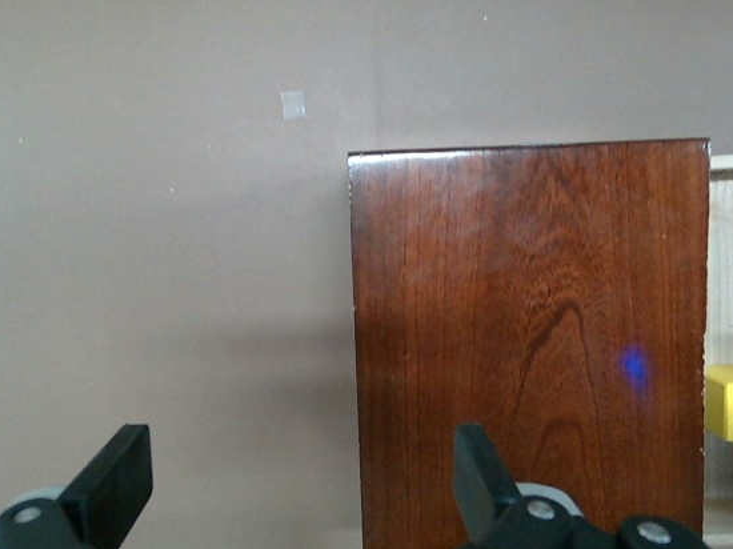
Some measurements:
Q1. The yellow block near 729,389, left of the hand or right of it?
A1. Right.

Q2. Estimate the distance from the camera to the yellow block near 729,389.
A2. Around 17 in.

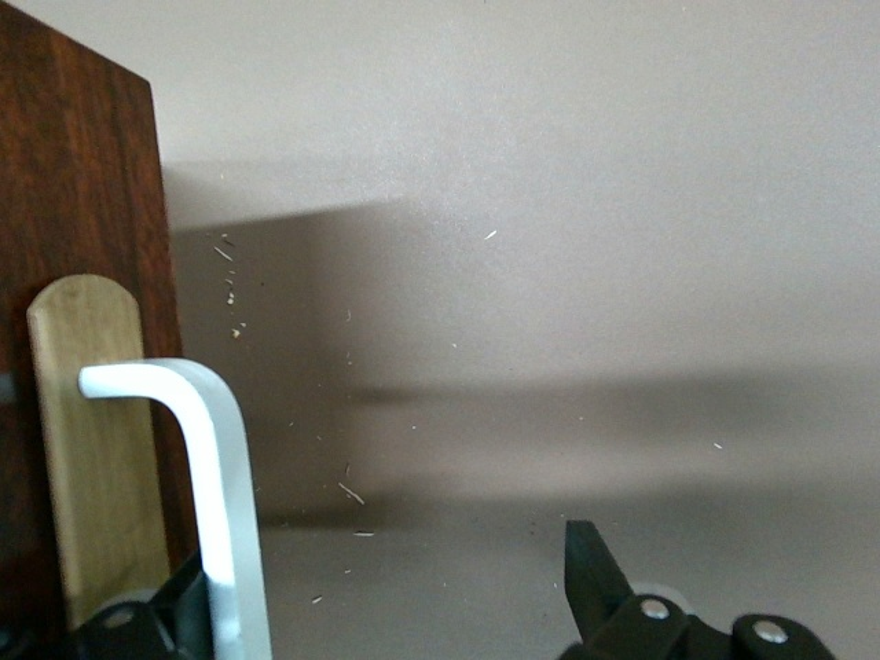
Q3. The white handle near 202,404, left of the hand or right of it?
A3. Left.

Q4. Estimate the distance from the camera to the white handle near 202,404.
A4. Around 5 in.

